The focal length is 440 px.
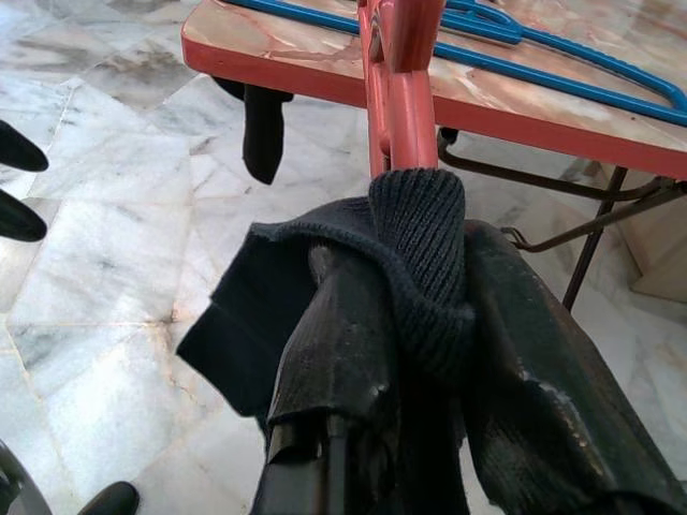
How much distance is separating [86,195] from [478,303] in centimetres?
120.0

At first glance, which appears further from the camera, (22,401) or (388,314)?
(22,401)

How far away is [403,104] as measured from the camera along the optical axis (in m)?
0.088

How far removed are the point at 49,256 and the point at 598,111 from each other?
1037 mm

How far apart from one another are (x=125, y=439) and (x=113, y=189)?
62.9 centimetres

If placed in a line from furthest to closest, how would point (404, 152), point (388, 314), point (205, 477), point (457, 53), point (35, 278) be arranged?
point (35, 278) > point (205, 477) > point (457, 53) > point (404, 152) > point (388, 314)

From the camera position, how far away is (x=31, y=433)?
28.50 inches

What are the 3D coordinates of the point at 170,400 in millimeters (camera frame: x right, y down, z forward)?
(-307, 263, 787)

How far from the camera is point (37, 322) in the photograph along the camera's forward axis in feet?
2.770

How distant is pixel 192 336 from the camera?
0.137 metres

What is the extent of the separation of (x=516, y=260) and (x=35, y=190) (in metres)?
1.257

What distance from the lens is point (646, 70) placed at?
1.072ft

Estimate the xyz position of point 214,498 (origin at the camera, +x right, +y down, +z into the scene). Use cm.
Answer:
(-20.4, 39.2, 70.4)

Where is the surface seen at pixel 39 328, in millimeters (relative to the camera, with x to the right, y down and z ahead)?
(-573, 142, 835)

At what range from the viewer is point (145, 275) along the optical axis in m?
0.948

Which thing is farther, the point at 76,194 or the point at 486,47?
the point at 76,194

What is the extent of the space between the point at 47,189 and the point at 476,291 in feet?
4.100

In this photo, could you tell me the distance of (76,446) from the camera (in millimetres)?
721

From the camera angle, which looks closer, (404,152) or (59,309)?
(404,152)

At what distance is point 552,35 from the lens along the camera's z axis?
0.311 m

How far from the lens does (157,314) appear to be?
2.927 ft

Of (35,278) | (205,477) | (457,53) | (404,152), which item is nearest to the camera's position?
(404,152)

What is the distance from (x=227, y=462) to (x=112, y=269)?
1.588ft
